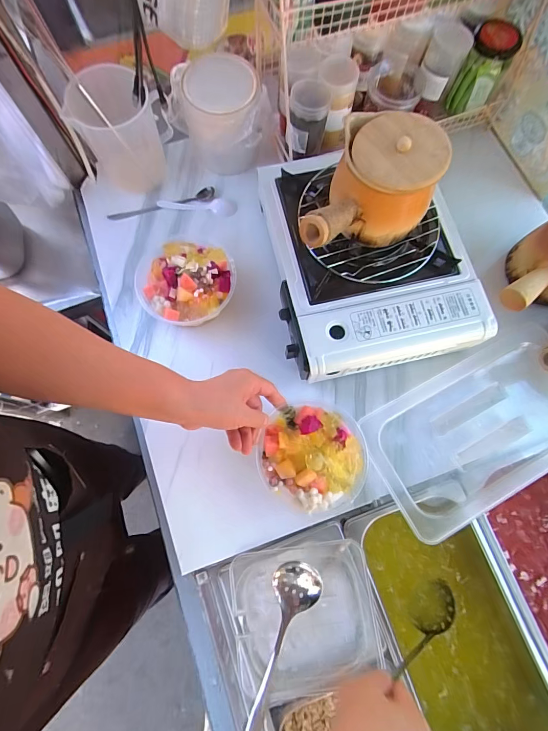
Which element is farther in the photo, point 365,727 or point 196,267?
point 196,267

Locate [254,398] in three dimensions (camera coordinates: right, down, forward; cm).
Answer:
(-2.4, 4.1, 44.6)

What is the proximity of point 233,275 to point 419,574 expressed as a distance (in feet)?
1.639

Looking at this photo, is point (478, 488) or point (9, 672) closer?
point (9, 672)

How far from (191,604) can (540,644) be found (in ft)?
1.462

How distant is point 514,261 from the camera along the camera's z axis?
55.9 centimetres

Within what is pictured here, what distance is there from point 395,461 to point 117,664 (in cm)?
127.4

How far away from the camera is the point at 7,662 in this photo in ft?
0.677

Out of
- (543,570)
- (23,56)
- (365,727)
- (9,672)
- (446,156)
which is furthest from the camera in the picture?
(543,570)

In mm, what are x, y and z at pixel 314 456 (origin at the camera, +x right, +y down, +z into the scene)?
(51, 116, 454)

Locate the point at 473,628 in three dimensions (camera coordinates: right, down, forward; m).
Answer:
(0.270, 0.356, 0.482)

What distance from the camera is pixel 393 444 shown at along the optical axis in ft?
1.604

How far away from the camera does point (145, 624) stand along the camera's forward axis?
1.197m

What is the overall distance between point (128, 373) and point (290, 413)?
0.703ft

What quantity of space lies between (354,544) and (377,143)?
479 millimetres

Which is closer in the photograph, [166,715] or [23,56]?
[23,56]

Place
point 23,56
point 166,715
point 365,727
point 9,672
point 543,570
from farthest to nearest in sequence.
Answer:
1. point 166,715
2. point 543,570
3. point 23,56
4. point 365,727
5. point 9,672

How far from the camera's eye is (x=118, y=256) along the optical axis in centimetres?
58.9

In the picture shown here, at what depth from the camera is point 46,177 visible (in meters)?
0.553

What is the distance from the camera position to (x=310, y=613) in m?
0.468

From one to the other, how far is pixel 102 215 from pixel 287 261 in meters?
0.340

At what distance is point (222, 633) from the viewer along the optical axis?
17.75 inches

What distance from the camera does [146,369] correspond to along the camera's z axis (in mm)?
373
